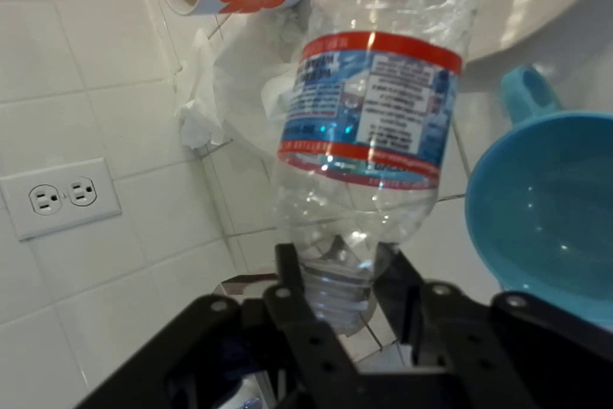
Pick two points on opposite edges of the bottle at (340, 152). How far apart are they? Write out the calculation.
Physical size ≈ 5.5 cm
Edges: (280, 140), (439, 174)
Apparent size = √((439 - 280)² + (174 - 140)²) = 163 px
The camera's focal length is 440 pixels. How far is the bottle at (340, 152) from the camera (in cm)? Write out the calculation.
Distance from the camera = focal length · physical size / apparent size = 440 · 5.5 / 163 = 14.8 cm
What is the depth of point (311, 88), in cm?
14.8
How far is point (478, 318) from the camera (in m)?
0.110
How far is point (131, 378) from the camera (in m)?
0.091
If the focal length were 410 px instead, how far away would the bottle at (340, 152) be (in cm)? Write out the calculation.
Distance from the camera = focal length · physical size / apparent size = 410 · 5.5 / 163 = 13.8 cm
